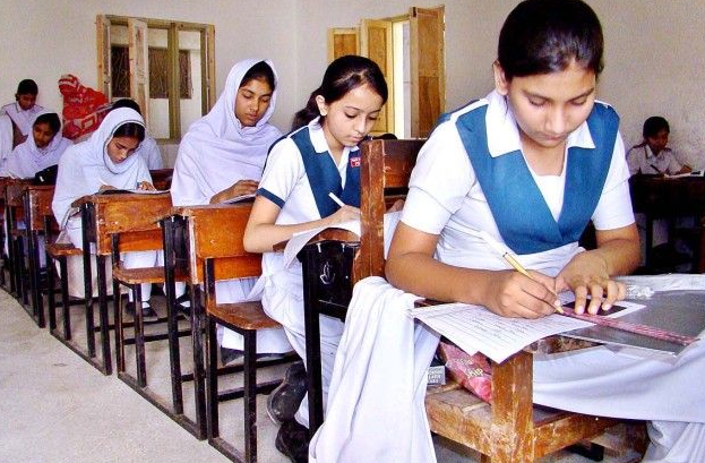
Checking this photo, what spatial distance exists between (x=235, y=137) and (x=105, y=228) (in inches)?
33.4

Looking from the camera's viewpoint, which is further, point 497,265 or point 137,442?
point 137,442

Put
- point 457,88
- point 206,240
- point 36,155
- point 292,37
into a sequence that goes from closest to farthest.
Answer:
1. point 206,240
2. point 36,155
3. point 457,88
4. point 292,37

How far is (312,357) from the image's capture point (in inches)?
72.6

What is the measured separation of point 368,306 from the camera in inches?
54.2

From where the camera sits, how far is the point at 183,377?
3074 mm

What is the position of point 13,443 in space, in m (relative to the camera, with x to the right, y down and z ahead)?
(-1.09, 0.68, 2.49)

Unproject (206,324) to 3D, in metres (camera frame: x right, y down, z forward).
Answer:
(-0.46, 0.29, 2.43)

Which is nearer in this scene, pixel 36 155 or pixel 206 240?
pixel 206 240

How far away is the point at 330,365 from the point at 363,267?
20.8 inches

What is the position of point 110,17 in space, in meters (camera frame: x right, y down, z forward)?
(-2.64, -2.33, 8.45)

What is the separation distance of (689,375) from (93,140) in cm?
391

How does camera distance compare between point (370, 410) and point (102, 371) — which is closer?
point (370, 410)

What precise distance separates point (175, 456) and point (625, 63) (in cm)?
548

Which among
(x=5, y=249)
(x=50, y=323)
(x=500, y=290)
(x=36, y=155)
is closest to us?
(x=500, y=290)

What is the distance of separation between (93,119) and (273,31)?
341 cm

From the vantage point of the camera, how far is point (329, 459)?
1.39 m

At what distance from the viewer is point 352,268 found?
1.60 meters

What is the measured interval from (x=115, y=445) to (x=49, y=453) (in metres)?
0.20

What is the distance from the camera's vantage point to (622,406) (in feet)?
4.21

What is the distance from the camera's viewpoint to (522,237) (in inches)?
53.8

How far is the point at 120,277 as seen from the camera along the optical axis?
3.09 m

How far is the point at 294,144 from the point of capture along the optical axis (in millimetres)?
2259
